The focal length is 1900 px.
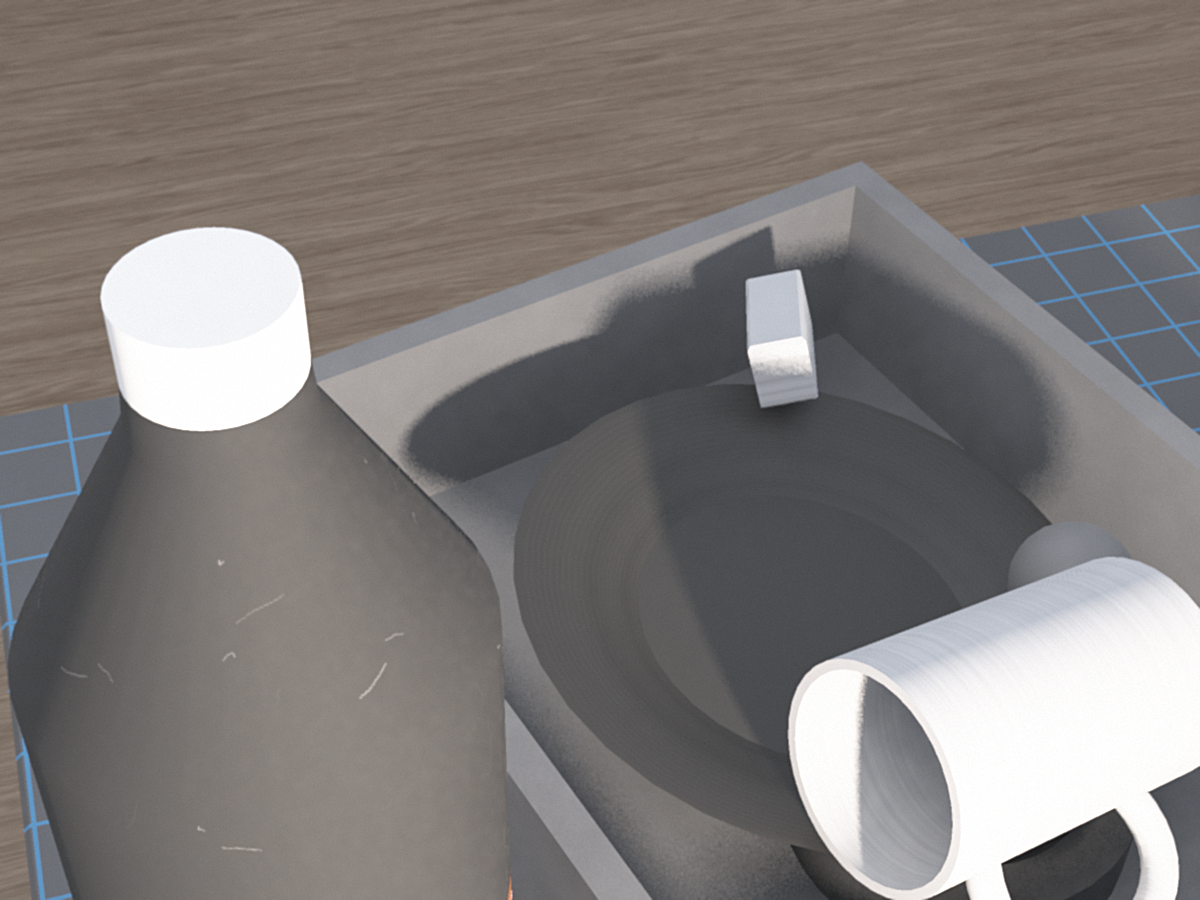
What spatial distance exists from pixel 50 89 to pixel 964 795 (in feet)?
7.435

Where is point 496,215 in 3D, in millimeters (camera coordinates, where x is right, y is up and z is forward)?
(-126, 286, 2316)

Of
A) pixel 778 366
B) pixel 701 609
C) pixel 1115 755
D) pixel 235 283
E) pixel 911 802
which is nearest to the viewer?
pixel 235 283

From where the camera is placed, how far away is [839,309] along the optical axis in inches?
29.92

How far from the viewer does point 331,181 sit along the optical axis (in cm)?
236.4

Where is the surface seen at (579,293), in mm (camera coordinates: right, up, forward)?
(-7, 56, 674)

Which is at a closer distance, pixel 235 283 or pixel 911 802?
pixel 235 283

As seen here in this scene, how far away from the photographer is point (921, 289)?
2.315ft

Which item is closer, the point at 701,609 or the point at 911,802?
the point at 911,802

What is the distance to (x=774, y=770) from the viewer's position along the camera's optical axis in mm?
552

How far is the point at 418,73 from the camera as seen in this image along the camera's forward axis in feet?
8.363

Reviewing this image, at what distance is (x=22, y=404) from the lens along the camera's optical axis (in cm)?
205.3

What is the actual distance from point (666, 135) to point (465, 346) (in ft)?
6.009

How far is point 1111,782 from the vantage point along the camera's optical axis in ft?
1.654

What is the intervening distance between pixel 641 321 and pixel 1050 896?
26.1 cm

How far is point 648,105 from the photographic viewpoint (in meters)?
2.499

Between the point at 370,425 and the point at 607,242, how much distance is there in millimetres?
1642
